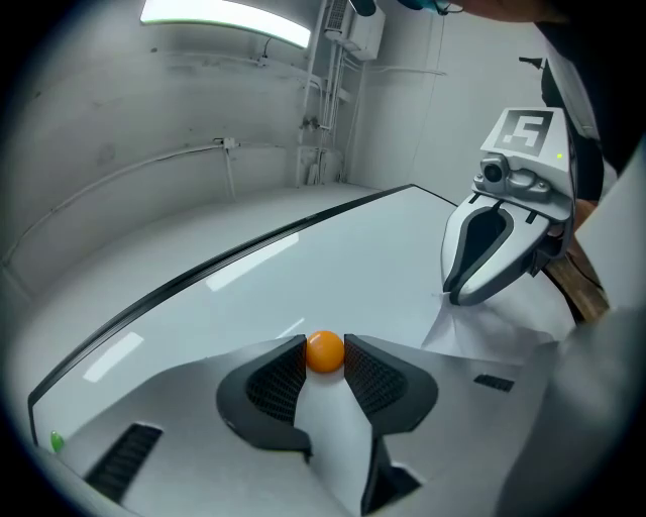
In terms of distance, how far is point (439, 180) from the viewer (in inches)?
58.71

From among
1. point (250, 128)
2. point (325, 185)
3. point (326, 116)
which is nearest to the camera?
point (250, 128)

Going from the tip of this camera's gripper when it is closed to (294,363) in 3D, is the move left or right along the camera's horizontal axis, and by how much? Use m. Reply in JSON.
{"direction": "left", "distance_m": 0.027}

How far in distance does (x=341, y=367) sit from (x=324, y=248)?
0.129m

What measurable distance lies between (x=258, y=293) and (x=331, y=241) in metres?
0.112

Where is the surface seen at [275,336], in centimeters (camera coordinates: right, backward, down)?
(-3.7, -10.7, 6.1)

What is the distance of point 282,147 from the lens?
1405mm

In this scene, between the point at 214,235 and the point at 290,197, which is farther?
the point at 290,197

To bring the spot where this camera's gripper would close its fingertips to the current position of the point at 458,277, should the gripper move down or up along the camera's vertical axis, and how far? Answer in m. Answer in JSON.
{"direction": "up", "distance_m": 0.038}

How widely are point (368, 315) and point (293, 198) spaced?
149.5cm

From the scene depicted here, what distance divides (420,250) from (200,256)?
914 mm

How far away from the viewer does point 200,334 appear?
0.316ft

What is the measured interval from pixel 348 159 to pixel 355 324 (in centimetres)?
249.7

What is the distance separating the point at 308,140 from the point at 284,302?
1.981 metres

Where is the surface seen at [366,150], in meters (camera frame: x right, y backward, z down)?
(0.625, -1.886, -1.538)

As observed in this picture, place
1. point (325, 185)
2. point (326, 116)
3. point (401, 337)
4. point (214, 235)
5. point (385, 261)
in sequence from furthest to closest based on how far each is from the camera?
1. point (325, 185)
2. point (326, 116)
3. point (214, 235)
4. point (385, 261)
5. point (401, 337)

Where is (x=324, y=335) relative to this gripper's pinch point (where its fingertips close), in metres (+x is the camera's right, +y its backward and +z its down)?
(-0.007, -0.002, 0.008)

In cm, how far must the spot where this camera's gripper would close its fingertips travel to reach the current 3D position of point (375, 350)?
4.0

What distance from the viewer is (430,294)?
150mm

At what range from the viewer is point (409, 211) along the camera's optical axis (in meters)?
0.321

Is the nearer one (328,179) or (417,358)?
(417,358)

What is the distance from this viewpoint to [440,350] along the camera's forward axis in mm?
103

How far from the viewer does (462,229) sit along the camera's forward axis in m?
0.106

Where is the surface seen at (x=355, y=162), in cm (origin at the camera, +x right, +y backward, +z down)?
(49.4, -207.5, -146.1)

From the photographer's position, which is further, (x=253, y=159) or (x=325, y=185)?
(x=325, y=185)

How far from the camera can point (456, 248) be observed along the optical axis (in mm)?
104

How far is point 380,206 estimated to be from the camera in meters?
0.316
